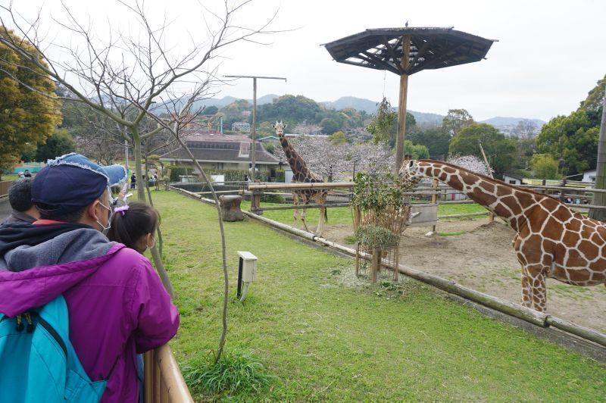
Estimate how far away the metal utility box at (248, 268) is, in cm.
402.0
